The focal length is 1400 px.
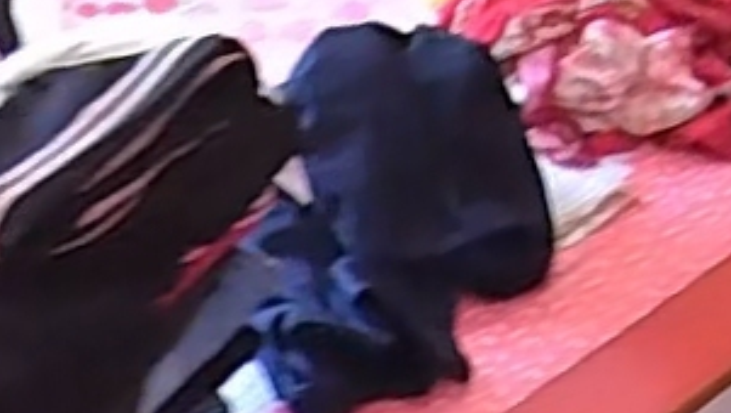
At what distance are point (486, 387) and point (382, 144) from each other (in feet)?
0.604

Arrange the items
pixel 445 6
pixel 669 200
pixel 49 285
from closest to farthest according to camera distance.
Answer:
1. pixel 49 285
2. pixel 669 200
3. pixel 445 6

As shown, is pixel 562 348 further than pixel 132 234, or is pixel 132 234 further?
pixel 562 348

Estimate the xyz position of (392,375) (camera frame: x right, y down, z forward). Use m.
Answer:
(0.017, 0.108, 0.897)

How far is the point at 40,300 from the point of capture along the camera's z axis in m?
0.624

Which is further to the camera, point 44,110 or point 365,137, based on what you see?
point 365,137

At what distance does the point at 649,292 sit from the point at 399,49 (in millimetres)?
247

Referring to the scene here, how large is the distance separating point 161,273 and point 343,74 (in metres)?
0.339

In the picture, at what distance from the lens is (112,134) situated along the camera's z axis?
2.102ft

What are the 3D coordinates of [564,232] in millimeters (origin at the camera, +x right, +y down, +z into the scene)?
(149, 19, 1065)

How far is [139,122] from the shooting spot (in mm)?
654

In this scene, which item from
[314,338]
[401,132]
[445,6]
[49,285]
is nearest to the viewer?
[49,285]

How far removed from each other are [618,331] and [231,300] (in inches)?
12.41

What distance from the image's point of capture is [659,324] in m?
0.995

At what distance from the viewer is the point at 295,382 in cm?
90.1

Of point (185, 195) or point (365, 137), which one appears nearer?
point (185, 195)

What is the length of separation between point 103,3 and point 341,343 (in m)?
0.527

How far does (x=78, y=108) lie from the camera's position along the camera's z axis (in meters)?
0.656

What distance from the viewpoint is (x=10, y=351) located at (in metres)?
0.614

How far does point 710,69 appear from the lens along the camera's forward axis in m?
1.148

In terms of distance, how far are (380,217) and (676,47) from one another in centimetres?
31.0

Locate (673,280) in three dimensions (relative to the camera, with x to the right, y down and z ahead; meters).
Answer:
(0.219, 0.053, 1.012)

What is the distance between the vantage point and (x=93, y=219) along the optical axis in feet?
2.053
